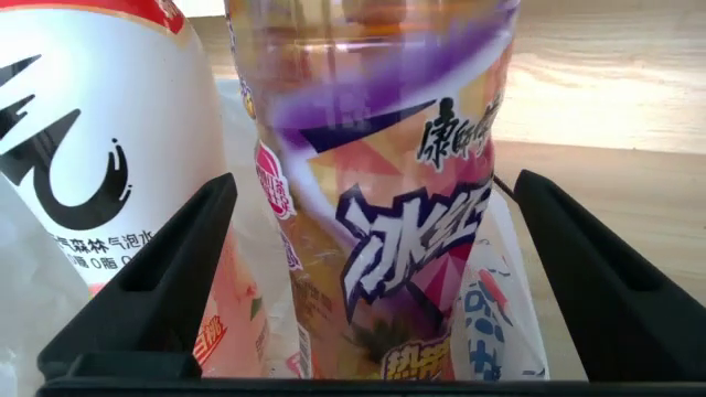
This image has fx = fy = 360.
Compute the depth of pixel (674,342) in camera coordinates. 2.5 inches
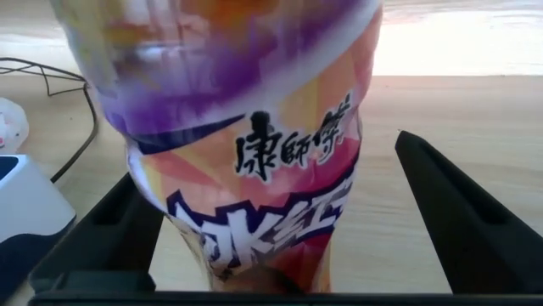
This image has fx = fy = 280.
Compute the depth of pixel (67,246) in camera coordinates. 2.7 inches
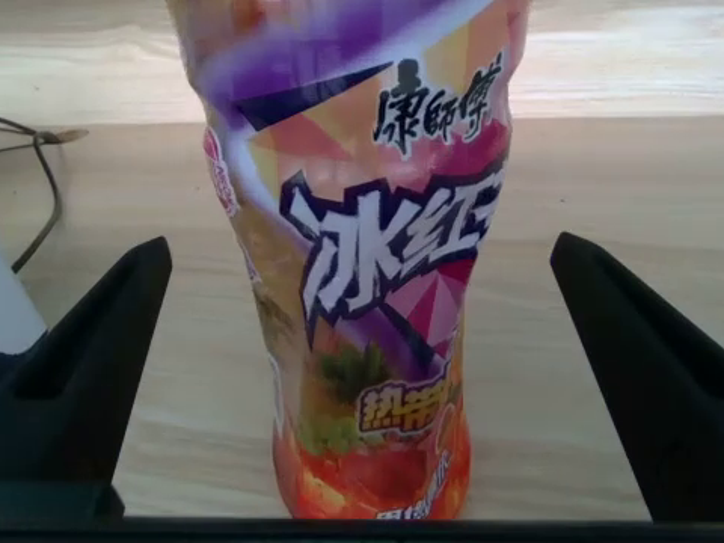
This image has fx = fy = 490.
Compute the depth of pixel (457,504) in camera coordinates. 6.2 inches
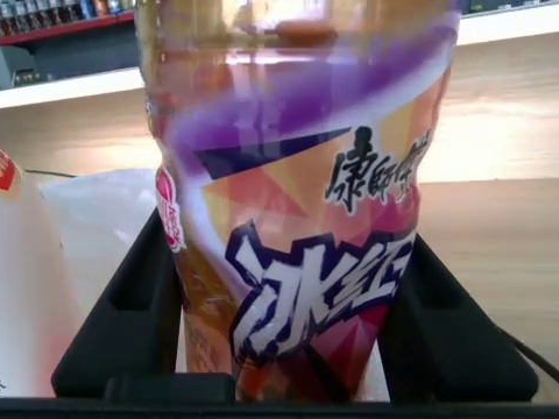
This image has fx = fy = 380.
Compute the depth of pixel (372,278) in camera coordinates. 3.2 inches
